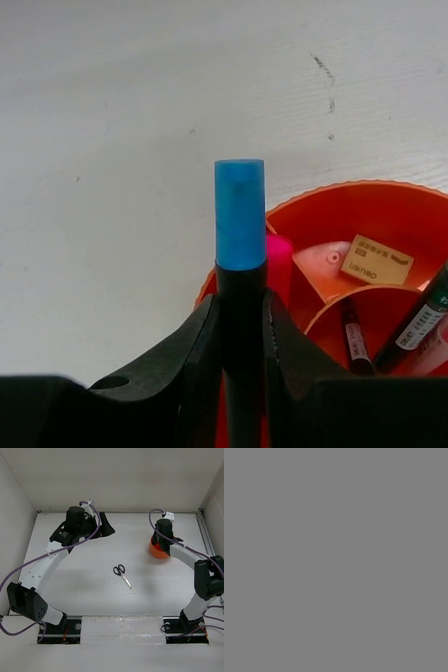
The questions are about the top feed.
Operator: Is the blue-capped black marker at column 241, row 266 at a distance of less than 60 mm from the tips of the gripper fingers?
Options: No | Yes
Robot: Yes
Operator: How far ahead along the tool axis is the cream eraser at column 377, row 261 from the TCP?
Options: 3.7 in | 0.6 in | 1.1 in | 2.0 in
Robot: 2.0 in
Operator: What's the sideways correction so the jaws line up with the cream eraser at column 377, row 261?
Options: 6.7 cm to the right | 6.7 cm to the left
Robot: 6.7 cm to the right
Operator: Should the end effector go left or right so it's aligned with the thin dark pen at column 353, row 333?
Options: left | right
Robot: right
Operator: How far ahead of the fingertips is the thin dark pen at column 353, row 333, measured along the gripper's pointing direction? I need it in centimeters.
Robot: 1.0 cm
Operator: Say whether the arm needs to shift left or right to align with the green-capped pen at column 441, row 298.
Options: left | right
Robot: right
